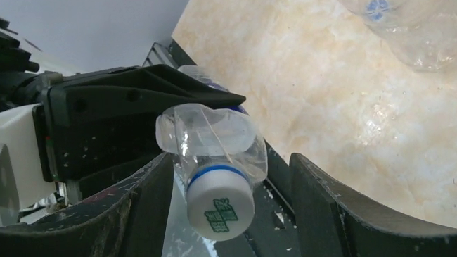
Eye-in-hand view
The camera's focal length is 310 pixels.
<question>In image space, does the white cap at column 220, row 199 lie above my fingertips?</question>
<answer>No</answer>
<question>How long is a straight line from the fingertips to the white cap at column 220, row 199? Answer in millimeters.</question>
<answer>Approx. 25 millimeters</answer>
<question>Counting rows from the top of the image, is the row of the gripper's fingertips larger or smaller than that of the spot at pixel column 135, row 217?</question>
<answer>Smaller</answer>
